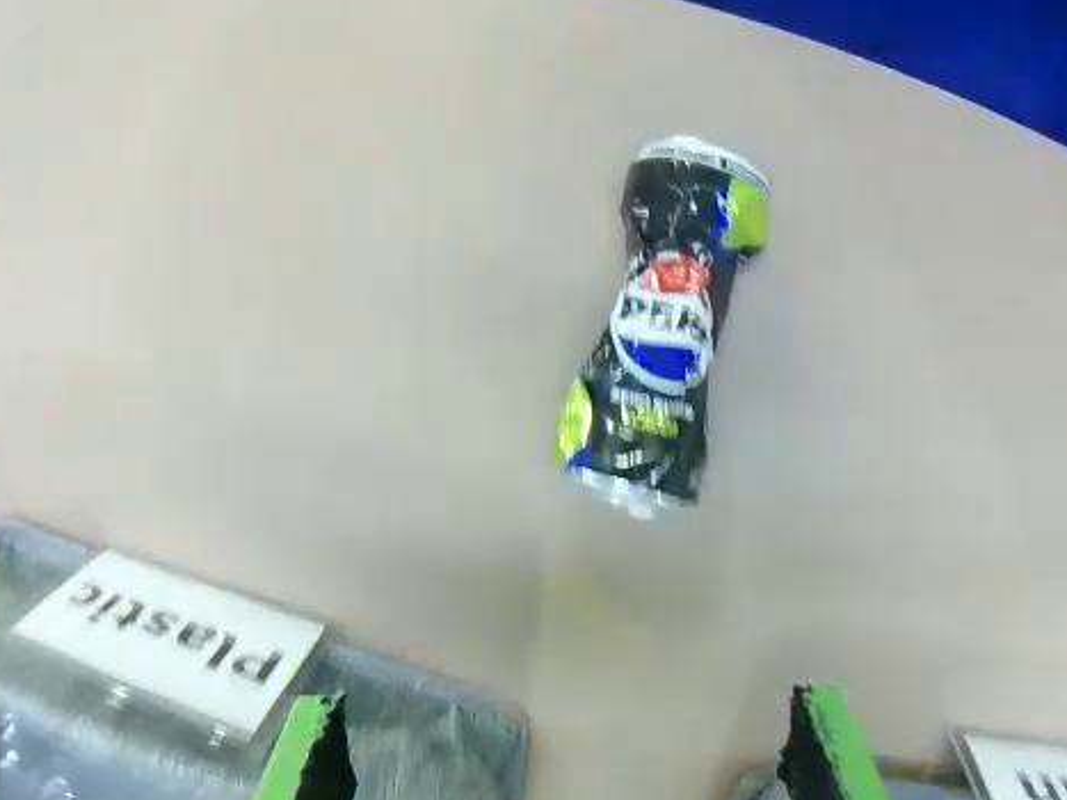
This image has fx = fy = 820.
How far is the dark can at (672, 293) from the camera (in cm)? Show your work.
Actual size: about 13.3 cm
Endpoints: (615, 505), (713, 146)
Size in pixels = sqrt((713 - 615)^2 + (505 - 146)^2) = 372 px
Depth = focal length * actual size / size in pixels = 820 * 13.3 / 372 = 29.3 cm
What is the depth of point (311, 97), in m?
0.33
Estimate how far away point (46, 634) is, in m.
0.26
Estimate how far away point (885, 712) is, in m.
0.33
